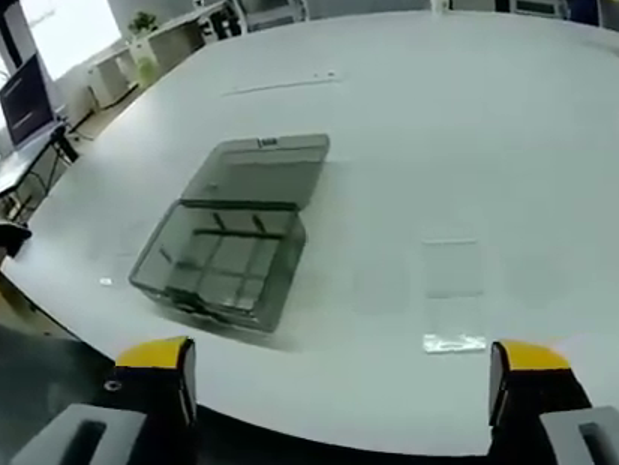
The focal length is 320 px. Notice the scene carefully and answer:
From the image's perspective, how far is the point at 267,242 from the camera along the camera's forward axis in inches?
13.22

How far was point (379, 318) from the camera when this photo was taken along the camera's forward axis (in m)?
0.251

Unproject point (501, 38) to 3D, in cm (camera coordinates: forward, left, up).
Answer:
(58.2, -48.6, 48.8)

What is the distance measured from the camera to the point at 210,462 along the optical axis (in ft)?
0.656

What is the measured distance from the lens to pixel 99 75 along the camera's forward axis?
131.49 inches

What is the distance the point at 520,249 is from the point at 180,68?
47.35 inches

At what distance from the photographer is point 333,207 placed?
0.345 metres

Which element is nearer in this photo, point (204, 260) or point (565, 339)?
point (565, 339)

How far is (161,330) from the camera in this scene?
295 mm

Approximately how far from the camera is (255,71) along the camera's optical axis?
0.718 meters

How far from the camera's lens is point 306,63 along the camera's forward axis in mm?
667

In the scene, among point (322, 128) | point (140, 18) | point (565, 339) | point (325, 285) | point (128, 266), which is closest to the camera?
point (565, 339)

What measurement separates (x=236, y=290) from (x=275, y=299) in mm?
62

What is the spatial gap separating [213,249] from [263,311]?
0.134 meters

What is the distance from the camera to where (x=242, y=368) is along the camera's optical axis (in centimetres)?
25.2

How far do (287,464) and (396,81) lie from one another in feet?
1.884

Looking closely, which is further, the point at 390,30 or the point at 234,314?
the point at 390,30

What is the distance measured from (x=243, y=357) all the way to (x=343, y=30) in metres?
0.923

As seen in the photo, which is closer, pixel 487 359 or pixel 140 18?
pixel 487 359

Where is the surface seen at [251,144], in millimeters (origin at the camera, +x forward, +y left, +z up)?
(406, 79, 116)

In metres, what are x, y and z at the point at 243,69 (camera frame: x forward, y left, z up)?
(0.759, 0.185, 0.434)

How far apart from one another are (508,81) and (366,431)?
0.573 metres

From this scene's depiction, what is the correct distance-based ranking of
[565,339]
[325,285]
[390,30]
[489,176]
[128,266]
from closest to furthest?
[565,339], [325,285], [489,176], [128,266], [390,30]
